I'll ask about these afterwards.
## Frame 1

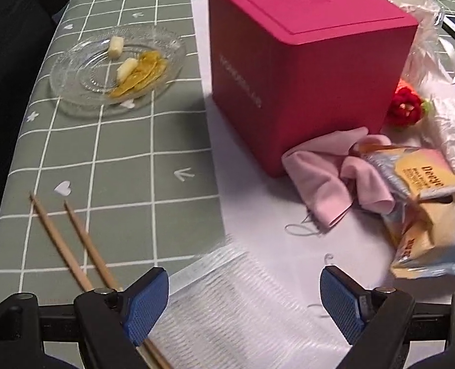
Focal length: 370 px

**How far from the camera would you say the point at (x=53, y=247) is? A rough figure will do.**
About 24 centimetres

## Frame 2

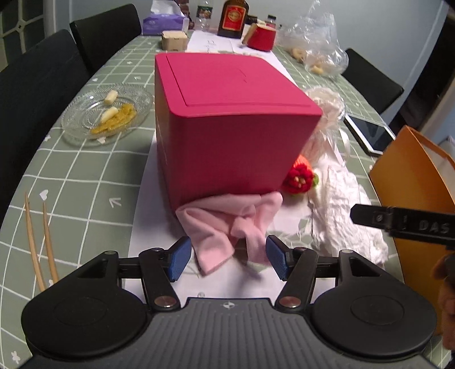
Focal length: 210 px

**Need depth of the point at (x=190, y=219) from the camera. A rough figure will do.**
About 17 centimetres

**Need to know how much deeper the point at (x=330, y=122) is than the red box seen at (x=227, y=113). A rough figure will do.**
About 11 centimetres

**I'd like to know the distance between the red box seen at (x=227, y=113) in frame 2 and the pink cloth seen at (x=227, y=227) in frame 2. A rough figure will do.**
About 10 centimetres

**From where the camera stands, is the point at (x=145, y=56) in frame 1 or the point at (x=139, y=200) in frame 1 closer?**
The point at (x=139, y=200) in frame 1

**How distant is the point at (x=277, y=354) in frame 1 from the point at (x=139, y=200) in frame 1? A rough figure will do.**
About 15 centimetres

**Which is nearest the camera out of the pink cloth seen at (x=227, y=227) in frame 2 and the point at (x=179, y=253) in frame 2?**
The point at (x=179, y=253) in frame 2

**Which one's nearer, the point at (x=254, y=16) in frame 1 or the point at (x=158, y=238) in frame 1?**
The point at (x=254, y=16) in frame 1

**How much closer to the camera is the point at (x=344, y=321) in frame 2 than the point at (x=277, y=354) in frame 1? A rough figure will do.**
15 centimetres

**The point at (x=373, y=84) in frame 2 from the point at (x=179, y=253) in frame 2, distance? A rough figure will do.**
About 85 centimetres

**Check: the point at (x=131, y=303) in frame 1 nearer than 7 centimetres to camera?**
No

